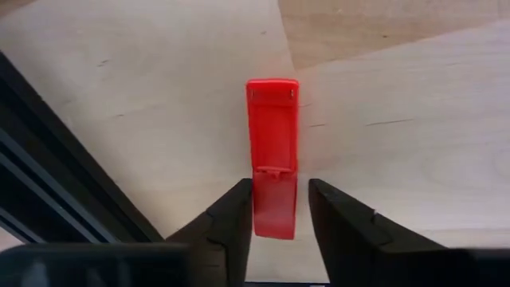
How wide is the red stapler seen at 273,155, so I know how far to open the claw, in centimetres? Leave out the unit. 1.7
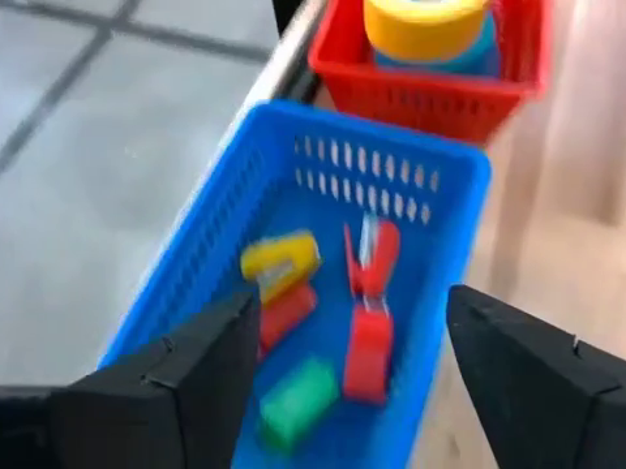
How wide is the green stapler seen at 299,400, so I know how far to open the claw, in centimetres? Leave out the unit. 2.2
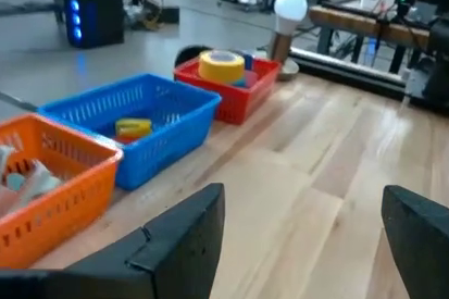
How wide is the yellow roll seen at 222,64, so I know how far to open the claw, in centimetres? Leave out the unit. 5.9
